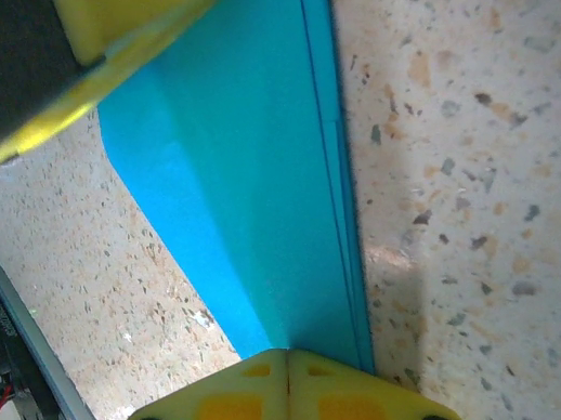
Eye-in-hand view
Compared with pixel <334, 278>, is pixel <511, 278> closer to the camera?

yes

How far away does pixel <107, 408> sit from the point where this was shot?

~7.9 in

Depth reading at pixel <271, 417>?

~2.5 in

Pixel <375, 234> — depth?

~2.9 in

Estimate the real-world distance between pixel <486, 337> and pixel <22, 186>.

~9.7 in

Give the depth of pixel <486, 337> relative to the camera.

~2.4 in

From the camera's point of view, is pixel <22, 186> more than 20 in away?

no

